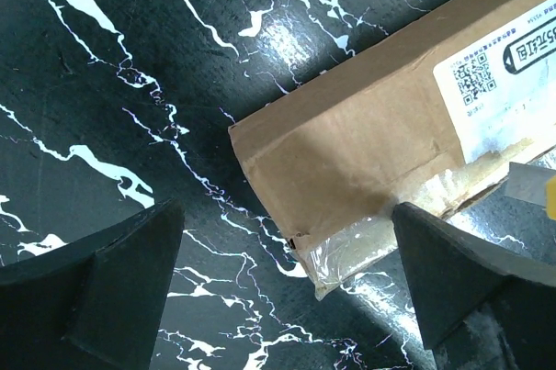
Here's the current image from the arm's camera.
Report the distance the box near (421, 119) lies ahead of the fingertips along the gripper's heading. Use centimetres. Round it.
3 centimetres.
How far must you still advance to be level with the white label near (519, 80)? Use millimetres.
43 millimetres.
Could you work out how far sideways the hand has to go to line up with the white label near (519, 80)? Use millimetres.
96 millimetres to the right.
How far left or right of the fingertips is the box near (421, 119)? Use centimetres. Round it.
5 centimetres to the right.
